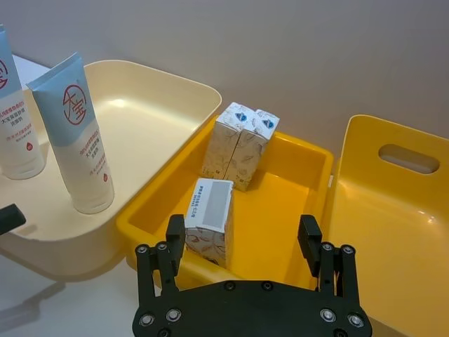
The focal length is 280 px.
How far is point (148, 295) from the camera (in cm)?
12.2
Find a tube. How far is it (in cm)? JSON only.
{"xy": [61, 95], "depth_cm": 24.0}
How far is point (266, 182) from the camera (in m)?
0.419
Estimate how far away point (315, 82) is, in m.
0.391
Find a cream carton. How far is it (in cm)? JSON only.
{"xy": [259, 129], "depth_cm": 33.7}
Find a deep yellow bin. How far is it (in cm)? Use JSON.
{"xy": [289, 184], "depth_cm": 42.2}
